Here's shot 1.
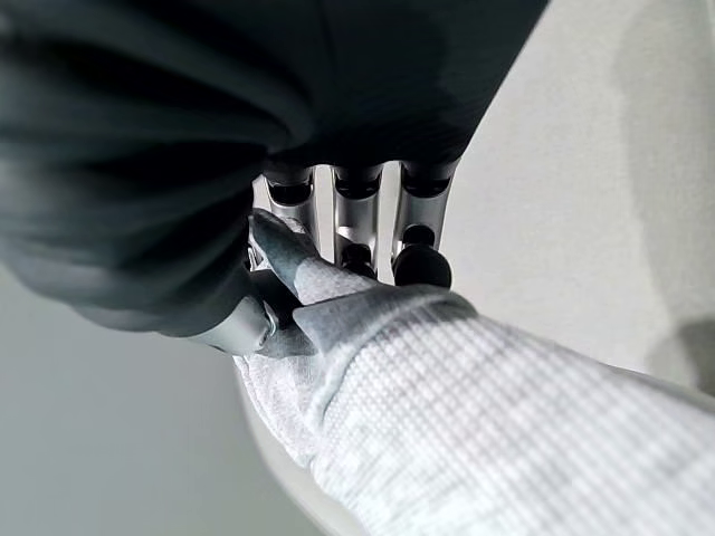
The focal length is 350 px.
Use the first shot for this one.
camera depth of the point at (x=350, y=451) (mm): 88
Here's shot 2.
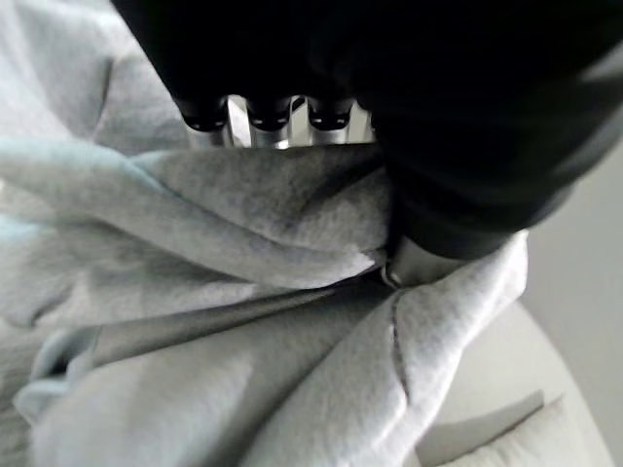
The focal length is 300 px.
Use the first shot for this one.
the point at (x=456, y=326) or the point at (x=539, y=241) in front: point at (x=456, y=326)
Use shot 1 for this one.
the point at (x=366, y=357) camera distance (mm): 82
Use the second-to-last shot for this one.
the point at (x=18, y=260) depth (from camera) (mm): 61
